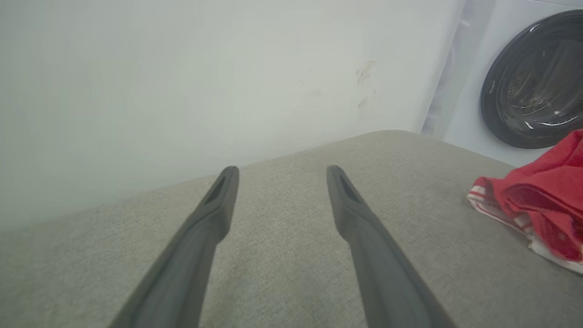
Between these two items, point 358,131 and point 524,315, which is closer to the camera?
point 524,315

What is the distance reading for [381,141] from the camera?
1.452ft

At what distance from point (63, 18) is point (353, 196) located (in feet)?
1.34

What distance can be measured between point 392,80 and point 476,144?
0.53m

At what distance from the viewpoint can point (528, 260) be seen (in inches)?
7.46

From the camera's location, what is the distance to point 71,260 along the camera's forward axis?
0.550 ft

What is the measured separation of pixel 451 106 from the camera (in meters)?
0.88

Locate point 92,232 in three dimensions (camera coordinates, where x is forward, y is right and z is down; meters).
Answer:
(0.199, -0.182, 0.071)

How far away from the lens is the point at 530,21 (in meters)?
0.71

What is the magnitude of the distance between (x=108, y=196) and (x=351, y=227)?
0.44m

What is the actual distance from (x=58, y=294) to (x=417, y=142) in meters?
0.54

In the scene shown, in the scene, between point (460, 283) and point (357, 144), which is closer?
point (460, 283)

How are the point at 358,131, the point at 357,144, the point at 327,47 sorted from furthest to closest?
the point at 358,131
the point at 327,47
the point at 357,144

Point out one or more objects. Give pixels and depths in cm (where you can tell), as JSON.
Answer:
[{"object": "garment", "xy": [542, 200]}, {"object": "dark round door", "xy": [532, 86], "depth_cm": 78.9}, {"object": "pale wall", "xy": [182, 82], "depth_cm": 37.6}]

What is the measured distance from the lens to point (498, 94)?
0.80m

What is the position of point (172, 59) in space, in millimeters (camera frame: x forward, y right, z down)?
(354, -189, -156)

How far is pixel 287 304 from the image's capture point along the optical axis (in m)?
0.14

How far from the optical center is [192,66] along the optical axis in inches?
14.80
